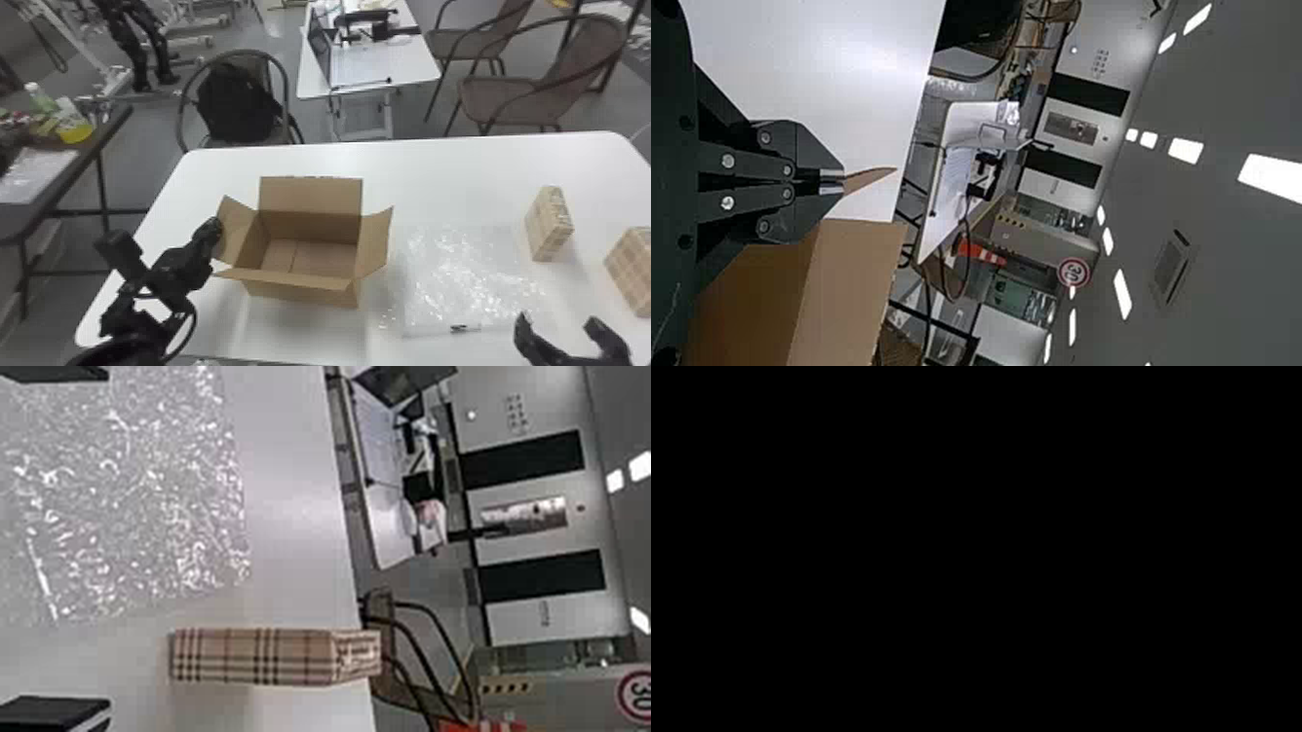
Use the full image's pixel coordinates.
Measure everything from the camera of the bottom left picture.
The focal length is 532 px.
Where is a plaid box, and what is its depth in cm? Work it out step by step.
Position in the image: (270, 657)
Edge pixels: (274, 683), (275, 627)
Size in pixels = √((275 − 274)² + (683 − 627)²) = 56 px
Physical size ≈ 3.1 cm
Depth = focal length × physical size / size in pixels = 532 × 3.1 / 56 = 29.4 cm
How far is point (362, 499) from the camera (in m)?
1.22
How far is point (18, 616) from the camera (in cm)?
20.9
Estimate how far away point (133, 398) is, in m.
0.29
